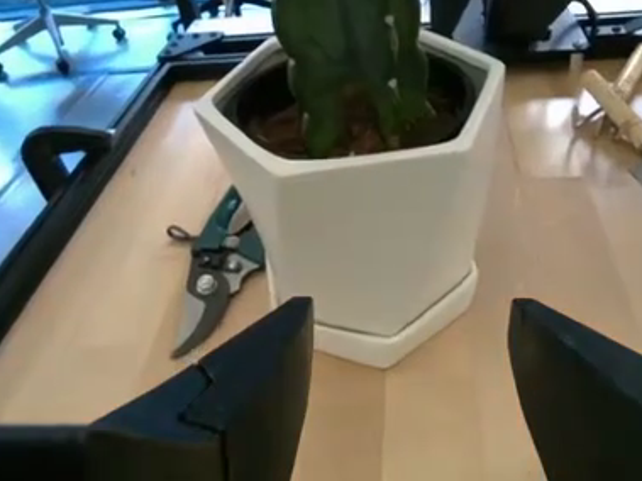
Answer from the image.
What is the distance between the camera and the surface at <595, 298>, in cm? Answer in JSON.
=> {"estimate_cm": 31.1}
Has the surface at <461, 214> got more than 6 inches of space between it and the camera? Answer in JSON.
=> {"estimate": true}
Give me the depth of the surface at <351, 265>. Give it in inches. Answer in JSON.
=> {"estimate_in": 9.9}
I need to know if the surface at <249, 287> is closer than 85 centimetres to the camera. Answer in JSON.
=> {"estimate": true}
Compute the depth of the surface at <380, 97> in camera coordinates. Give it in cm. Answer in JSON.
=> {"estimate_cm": 23.5}
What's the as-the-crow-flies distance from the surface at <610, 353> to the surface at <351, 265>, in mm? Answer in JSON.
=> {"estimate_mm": 178}
